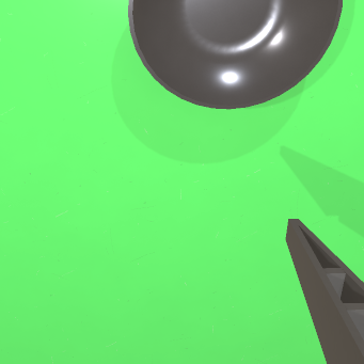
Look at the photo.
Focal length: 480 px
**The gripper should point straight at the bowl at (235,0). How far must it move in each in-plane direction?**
73 mm to the right, 8 mm up

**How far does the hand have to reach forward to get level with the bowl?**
about 248 mm

